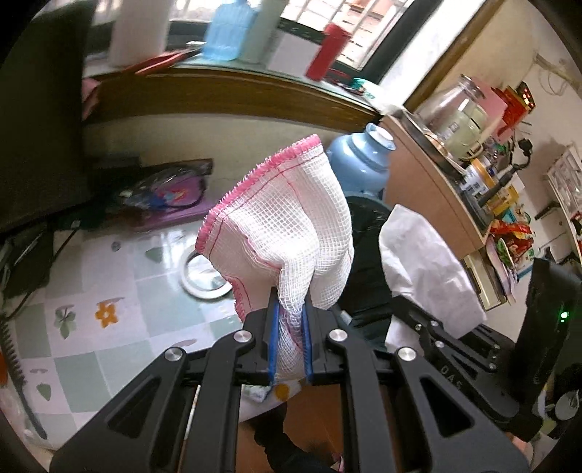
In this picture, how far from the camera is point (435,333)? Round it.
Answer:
12 cm
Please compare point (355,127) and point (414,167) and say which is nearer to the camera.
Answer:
point (414,167)
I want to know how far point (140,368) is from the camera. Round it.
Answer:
24 cm
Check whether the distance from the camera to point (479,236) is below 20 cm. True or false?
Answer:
false
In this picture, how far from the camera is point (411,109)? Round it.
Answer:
51 cm
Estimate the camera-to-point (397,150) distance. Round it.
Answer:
49 cm
